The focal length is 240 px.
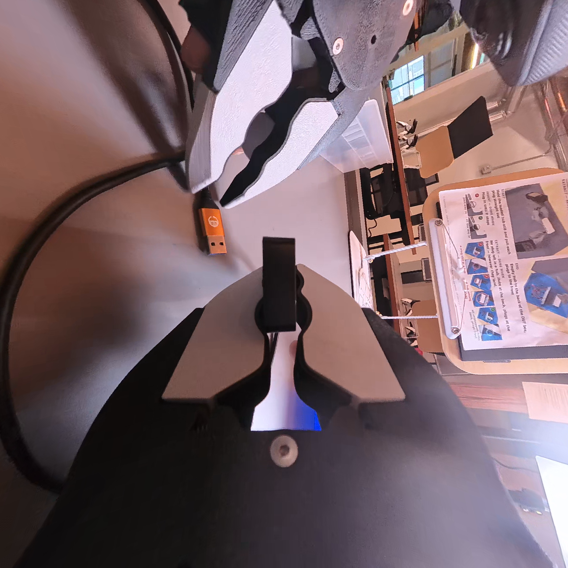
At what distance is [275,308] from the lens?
0.244 ft

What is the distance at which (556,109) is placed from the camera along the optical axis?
333.5 cm

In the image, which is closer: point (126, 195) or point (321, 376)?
point (321, 376)

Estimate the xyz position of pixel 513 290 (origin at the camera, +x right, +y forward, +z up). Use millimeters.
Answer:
(386, 400, -11)

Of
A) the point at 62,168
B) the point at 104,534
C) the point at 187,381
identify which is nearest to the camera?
the point at 104,534

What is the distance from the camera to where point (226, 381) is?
68mm

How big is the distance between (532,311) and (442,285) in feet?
0.467

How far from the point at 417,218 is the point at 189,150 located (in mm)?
1991

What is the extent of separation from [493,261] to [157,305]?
51.7cm

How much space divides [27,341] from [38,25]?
0.122m

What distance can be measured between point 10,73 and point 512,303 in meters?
0.583

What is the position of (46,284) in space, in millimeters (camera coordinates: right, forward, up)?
(-86, 86, 0)

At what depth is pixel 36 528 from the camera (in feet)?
0.249

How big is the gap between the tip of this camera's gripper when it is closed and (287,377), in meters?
0.121

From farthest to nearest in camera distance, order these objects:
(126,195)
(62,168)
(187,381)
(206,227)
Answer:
1. (206,227)
2. (126,195)
3. (62,168)
4. (187,381)

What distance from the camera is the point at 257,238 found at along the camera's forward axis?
0.207 meters

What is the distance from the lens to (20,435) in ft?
0.241

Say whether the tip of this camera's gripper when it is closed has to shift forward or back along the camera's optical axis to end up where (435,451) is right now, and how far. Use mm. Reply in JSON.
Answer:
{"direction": "back", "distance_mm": 91}

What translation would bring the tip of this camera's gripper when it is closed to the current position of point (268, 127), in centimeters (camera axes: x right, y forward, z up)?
(-1.0, 1.9, 9.9)

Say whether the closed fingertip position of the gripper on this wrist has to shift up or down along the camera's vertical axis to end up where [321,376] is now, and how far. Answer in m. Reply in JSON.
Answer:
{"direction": "down", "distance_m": 0.035}

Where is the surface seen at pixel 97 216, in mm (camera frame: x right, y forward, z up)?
(-81, 103, 29)

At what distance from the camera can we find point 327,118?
14.5cm

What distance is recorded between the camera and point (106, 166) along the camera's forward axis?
109mm

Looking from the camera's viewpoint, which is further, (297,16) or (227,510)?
(297,16)

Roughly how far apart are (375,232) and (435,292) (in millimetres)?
4317

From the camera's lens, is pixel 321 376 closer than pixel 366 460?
No

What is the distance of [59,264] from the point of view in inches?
3.54
